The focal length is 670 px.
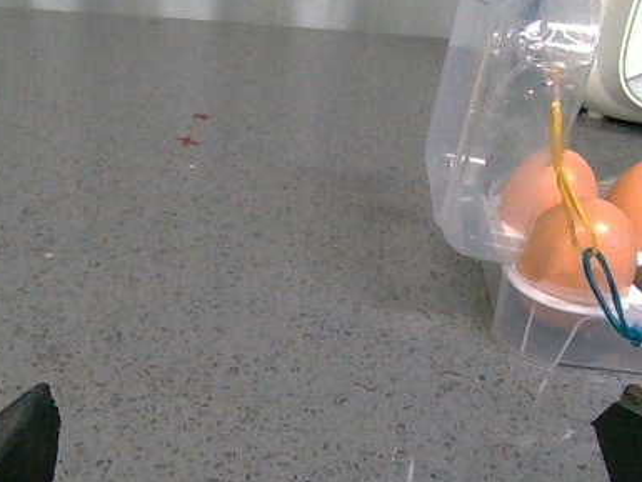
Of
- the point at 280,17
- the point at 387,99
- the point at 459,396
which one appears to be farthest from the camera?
the point at 280,17

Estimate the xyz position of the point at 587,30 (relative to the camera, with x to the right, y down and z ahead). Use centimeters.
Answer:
(8.5, -6.7, 22.2)

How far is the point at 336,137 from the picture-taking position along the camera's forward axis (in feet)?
1.515

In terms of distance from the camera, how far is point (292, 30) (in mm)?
720

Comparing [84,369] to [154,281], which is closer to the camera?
[84,369]

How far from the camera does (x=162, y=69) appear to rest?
56.6cm

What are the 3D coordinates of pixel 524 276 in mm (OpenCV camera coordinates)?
(77, 14, 261)

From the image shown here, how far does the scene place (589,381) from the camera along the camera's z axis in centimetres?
26.3

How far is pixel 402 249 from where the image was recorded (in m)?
0.337

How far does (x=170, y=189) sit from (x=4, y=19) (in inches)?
17.39

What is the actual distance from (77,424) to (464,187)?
164 mm

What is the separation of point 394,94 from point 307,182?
0.638 ft

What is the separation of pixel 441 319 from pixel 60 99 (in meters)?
0.341

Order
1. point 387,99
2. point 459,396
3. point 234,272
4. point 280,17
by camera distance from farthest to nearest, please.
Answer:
point 280,17 > point 387,99 > point 234,272 > point 459,396

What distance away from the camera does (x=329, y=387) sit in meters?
0.244

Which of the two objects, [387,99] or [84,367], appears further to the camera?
[387,99]

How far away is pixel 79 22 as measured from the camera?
68.8cm

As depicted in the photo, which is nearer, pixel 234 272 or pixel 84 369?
pixel 84 369

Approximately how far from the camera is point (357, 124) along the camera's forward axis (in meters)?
0.485

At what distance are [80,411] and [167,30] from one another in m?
0.543

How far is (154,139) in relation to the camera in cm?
43.2

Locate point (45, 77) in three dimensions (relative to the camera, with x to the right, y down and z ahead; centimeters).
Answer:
(-22.0, -13.1, 52.2)

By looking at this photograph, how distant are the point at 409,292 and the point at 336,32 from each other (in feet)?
1.611
